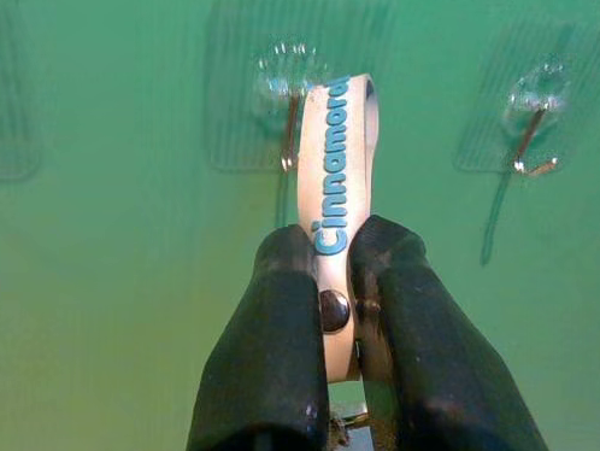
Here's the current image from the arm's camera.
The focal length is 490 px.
<question>Find the depth of the white key strap at (339,179).
A: 3.7 inches
B: 6.3 inches</question>
<answer>A</answer>
<question>Depth to the surface at (416,286), please.
A: 5.5 inches
B: 1.5 inches
C: 2.8 inches
D: 10.6 inches</question>
<answer>C</answer>
<question>What's the depth of the surface at (335,244) in this frame?
A: 6.1 inches
B: 3.5 inches</question>
<answer>B</answer>
<question>Is the surface at (331,230) nearer the camera than the surface at (275,304), or is it the reverse?
A: the surface at (331,230)
B: the surface at (275,304)</question>
<answer>B</answer>
<question>How far off is the surface at (446,317) from whoever took this picture?
A: 0.7 inches
B: 1.4 inches
C: 2.6 inches</question>
<answer>C</answer>
<question>Depth of the surface at (278,241) from the viewer?
A: 1.6 inches
B: 3.4 inches</question>
<answer>B</answer>
